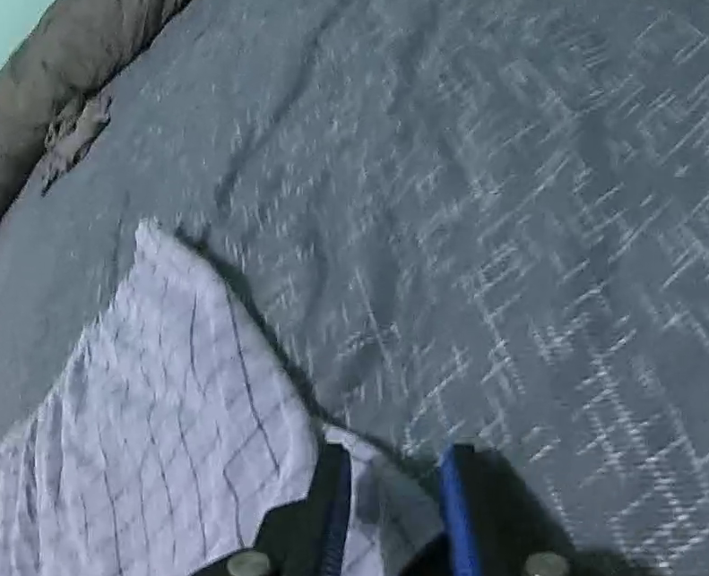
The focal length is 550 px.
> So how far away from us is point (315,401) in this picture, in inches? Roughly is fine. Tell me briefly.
The depth of point (315,401) is 6 in.
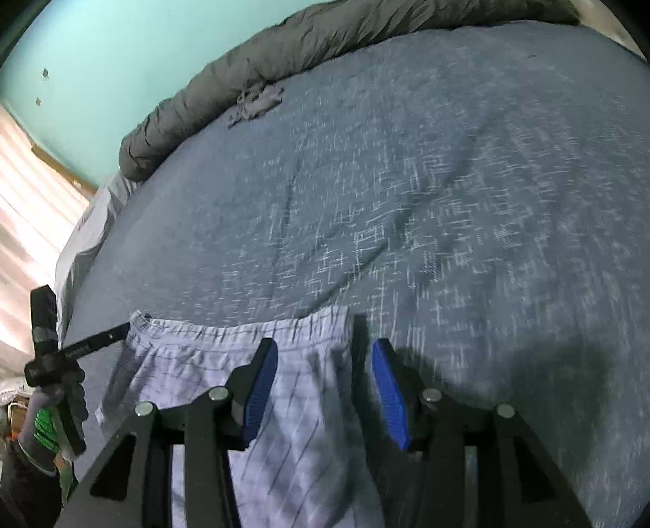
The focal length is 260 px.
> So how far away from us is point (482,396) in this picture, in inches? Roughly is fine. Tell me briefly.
The depth of point (482,396) is 4 in.
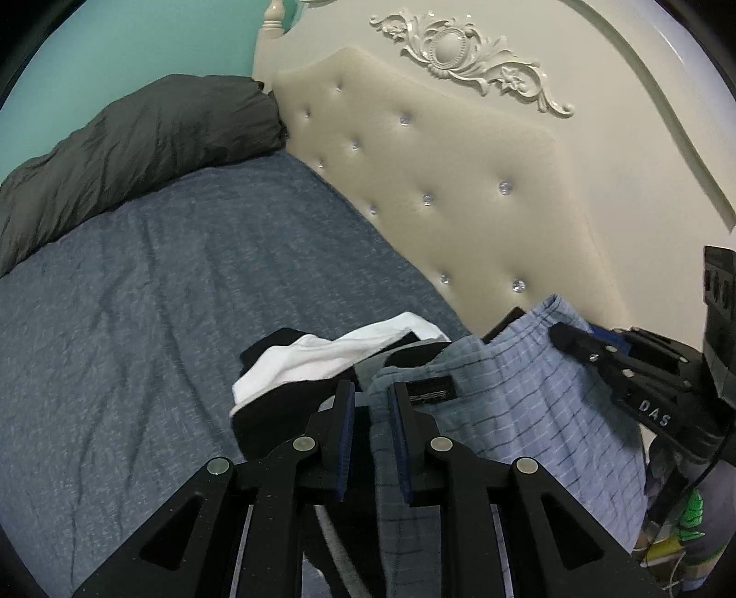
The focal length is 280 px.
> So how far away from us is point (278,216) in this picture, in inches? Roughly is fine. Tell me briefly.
The depth of point (278,216) is 20 in.
